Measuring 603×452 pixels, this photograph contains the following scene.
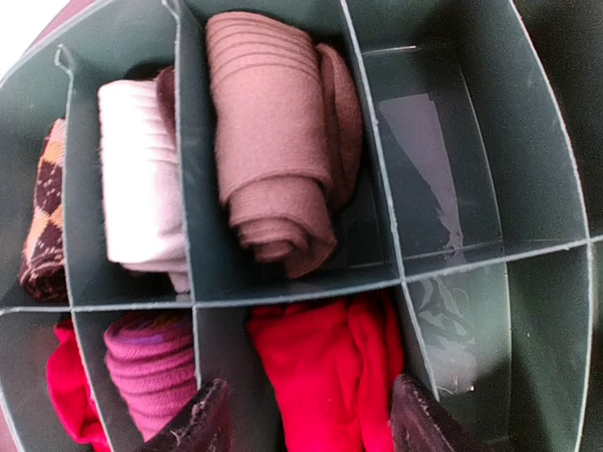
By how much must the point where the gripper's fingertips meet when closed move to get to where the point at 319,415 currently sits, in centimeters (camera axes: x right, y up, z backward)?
(0.3, -1.0, -0.3)

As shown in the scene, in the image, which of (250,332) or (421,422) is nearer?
(421,422)

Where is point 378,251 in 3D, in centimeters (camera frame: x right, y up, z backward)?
(3.3, -1.3, -14.2)

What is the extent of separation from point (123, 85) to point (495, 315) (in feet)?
0.65

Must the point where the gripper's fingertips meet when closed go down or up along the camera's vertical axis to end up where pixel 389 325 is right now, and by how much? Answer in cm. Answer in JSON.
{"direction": "up", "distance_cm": 2.1}

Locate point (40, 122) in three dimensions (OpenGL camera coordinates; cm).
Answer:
(-14.8, 5.6, -13.0)

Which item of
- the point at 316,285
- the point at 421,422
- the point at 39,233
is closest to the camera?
the point at 421,422

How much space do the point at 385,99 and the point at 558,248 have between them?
107mm

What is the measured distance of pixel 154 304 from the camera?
0.298ft

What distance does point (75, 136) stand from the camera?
0.359ft

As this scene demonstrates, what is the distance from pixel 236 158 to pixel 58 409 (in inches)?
5.17

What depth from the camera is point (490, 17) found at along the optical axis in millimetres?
91

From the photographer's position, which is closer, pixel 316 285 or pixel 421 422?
pixel 421 422

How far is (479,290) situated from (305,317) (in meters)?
0.09

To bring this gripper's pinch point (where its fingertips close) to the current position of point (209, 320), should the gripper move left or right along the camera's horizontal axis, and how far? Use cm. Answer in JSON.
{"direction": "left", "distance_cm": 3.1}

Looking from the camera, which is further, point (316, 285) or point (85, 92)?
point (85, 92)

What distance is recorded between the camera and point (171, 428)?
0.06 metres

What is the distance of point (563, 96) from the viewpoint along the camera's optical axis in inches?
4.82

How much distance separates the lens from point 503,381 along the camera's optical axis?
0.13 meters

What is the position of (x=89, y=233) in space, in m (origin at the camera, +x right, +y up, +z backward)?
(-0.089, -0.004, -0.112)

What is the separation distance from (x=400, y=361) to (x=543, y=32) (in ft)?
0.58

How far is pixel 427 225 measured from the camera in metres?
0.14

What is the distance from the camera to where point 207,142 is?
10.8 centimetres

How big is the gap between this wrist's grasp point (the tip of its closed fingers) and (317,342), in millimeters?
18

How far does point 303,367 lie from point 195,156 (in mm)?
78

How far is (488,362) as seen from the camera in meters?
0.13

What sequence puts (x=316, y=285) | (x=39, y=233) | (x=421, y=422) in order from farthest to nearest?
(x=39, y=233) → (x=316, y=285) → (x=421, y=422)
